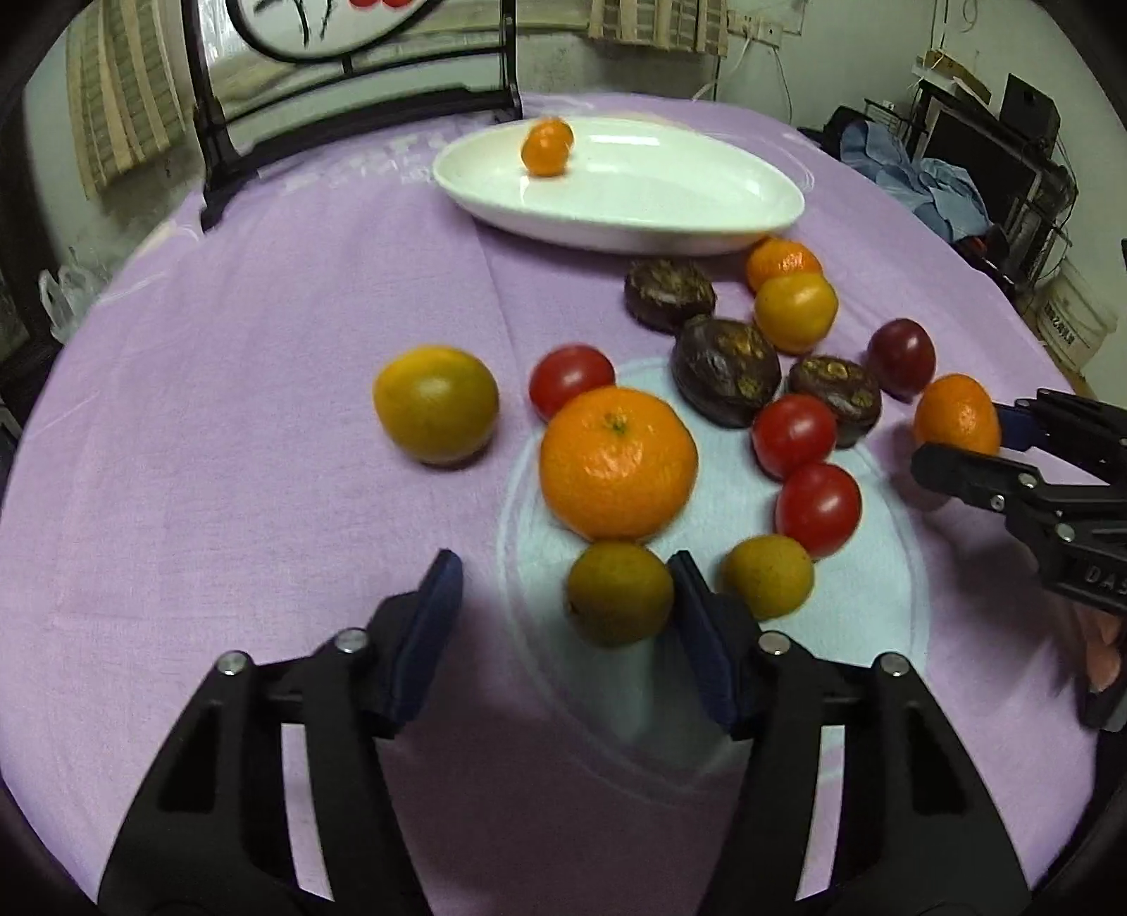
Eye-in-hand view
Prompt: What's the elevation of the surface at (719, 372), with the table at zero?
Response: 2.0cm.

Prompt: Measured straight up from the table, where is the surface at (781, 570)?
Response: 2.1cm.

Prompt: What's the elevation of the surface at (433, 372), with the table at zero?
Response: 3.0cm.

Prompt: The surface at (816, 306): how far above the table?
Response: 2.7cm.

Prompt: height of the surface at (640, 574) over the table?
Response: 2.2cm.

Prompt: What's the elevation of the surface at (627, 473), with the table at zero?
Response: 3.1cm.

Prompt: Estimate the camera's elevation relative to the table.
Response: 12.4cm.

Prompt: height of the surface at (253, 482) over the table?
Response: 0.0cm.

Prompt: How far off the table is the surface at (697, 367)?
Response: 1.8cm.

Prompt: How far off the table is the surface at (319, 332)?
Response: 0.0cm.

